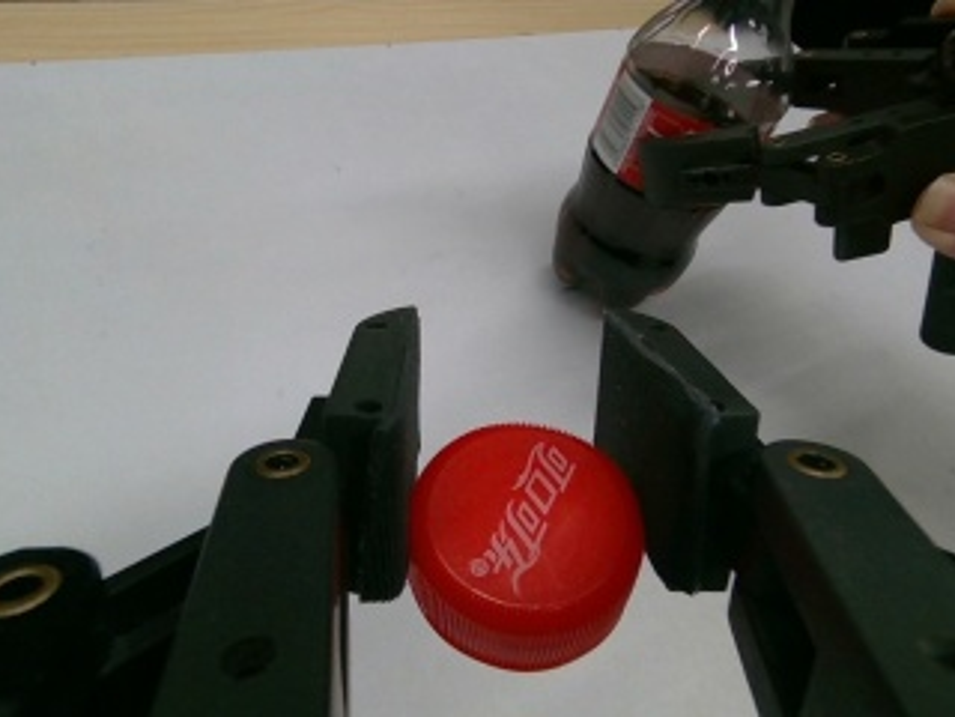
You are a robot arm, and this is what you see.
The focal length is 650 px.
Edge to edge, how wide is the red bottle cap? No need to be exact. The true width of the red bottle cap is 3 cm.
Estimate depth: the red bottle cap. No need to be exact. Relative to the camera, the red bottle cap sits at a depth of 8 cm.
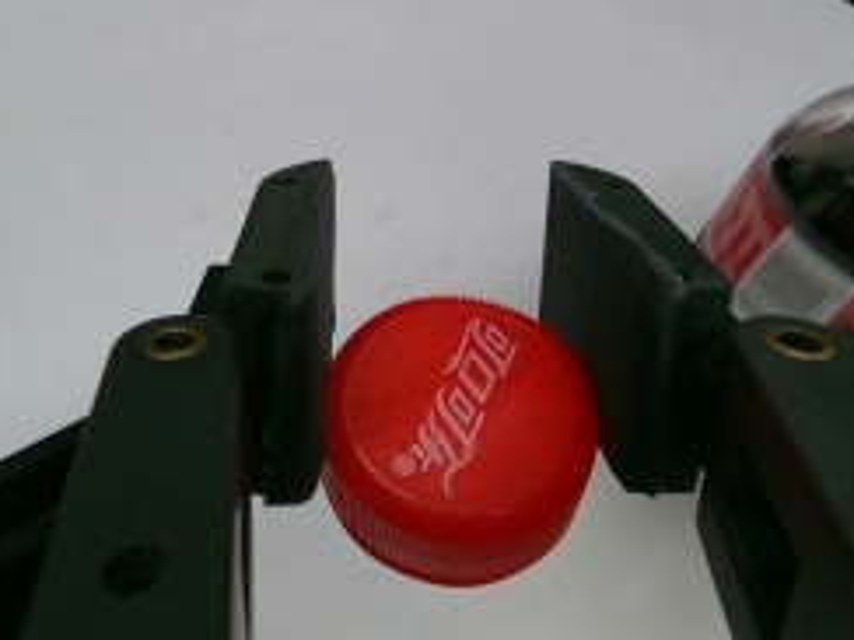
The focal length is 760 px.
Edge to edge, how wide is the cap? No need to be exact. The true width of the cap is 3 cm.
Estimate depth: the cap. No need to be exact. Relative to the camera, the cap sits at a depth of 8 cm.
